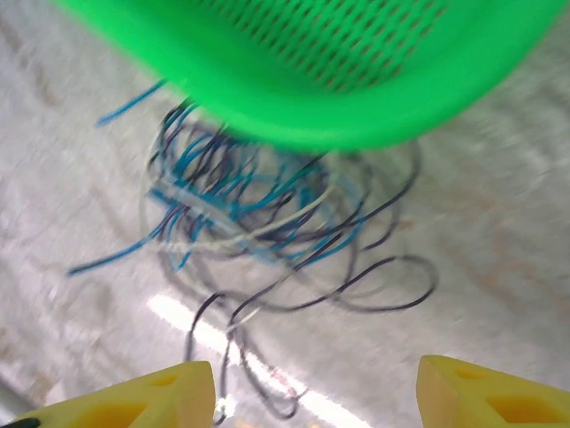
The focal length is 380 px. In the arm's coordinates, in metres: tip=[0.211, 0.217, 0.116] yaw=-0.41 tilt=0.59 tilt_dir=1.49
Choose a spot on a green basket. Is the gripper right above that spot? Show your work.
Green basket: pixel (327, 75)
Spot straight below the gripper: (356, 324)
Offset right in the picture ≈ -0.010 m
Offset up in the picture ≈ 0.130 m
Picture right, in the arm's axes = (cos(yaw), sin(yaw)) = (cos(-0.41), sin(-0.41)) = (0.917, -0.399)
Picture up, in the arm's axes = (-sin(yaw), cos(yaw)) = (0.399, 0.917)
Move = offset right · picture right + offset up · picture up = -0.010 · (0.917, -0.399) + 0.130 · (0.399, 0.917) = (0.043, 0.123) m
Target = tip + move = (0.211, 0.217) + (0.043, 0.123) = (0.254, 0.340) m
Length of the move = √(0.043² + 0.123²) = 0.130 m
Lined up (within 0.02 m)? 0.130 ≥ 0.02, so no
